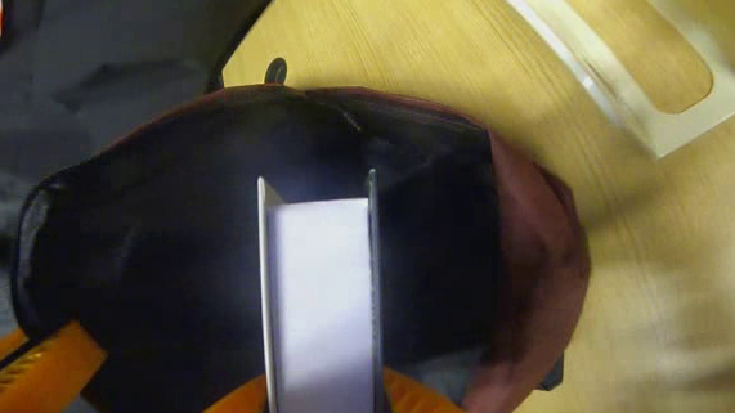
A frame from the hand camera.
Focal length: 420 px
The surface at x=270, y=404 is how far from the surface at x=4, y=218? I need it in inches. Round it.
27 inches.
Camera-wise, the surface at x=344, y=348 or the surface at x=30, y=173, which is closer?
The surface at x=344, y=348.
What's the straight distance from the surface at x=30, y=173 over to the surface at x=344, y=348? I need it in inches. Round it.
27 inches.
How far off is the surface at x=270, y=404 from whoever took this picture? I need it in inches. Round it.
4 inches.
What depth does the camera see the surface at x=4, y=218 at? I need it in inches. Round it.
20 inches.
Is the distance from the camera to the surface at x=63, y=162 smaller than the distance from the camera to the surface at x=267, y=255? Write 1 for yes and 0 for no.
0
